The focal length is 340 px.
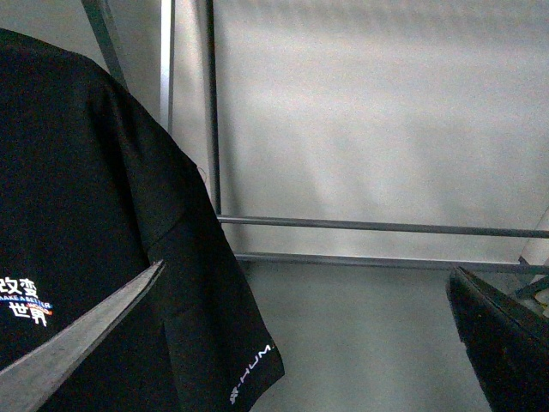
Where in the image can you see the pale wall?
[386, 112]

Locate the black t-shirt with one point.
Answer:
(87, 215)

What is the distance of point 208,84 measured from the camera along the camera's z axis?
1202 mm

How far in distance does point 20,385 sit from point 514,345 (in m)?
0.096

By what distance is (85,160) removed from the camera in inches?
9.74

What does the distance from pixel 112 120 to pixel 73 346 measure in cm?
21.9

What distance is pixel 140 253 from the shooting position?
0.277 meters

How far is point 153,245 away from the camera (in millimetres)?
265

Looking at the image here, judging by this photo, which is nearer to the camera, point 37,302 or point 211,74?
point 37,302

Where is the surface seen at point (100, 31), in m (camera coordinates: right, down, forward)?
(-0.282, -0.292, 0.552)

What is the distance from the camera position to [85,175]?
25.1 cm

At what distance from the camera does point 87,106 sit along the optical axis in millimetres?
239

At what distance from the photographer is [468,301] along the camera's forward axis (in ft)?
0.290

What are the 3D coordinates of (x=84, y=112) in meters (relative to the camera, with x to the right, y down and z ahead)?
(-0.133, -0.069, 0.238)

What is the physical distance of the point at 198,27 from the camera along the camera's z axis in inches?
42.63

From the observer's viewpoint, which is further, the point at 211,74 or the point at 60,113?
the point at 211,74

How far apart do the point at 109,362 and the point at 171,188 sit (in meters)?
0.206

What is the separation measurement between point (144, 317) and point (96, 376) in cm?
1.8

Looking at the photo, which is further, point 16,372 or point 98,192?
point 98,192
